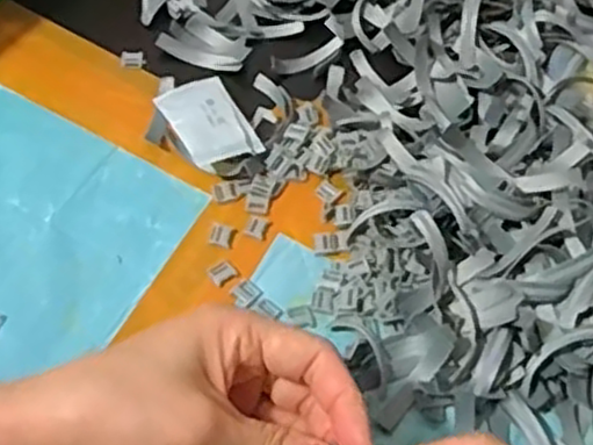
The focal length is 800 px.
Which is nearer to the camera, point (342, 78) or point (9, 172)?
point (9, 172)

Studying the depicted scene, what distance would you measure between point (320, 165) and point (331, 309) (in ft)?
0.291

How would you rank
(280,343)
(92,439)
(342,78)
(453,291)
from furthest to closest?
(342,78) → (453,291) → (280,343) → (92,439)

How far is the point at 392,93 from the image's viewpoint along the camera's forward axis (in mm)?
487

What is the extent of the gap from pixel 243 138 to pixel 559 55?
0.686ft

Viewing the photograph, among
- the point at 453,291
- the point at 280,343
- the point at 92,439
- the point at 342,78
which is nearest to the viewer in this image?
the point at 92,439

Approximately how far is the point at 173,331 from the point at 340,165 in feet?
0.570

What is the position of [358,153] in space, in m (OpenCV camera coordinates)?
(0.035, -0.039, 0.454)

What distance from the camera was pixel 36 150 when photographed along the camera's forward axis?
452 mm

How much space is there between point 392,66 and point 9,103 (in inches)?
9.18

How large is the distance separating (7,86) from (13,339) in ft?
0.550

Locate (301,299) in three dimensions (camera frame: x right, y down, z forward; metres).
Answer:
(0.002, 0.039, 0.411)

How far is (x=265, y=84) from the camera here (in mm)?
484

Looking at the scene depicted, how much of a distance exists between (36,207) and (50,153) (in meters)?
0.038

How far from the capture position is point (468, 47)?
498 millimetres

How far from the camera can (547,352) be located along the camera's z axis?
15.17 inches

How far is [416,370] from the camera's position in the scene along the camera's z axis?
0.391 m

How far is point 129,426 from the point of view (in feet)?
0.927

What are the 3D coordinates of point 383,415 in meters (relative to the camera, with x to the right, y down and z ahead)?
(0.041, 0.092, 0.381)

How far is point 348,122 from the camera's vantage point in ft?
1.514

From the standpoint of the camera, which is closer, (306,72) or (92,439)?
(92,439)

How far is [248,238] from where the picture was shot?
1.405 feet
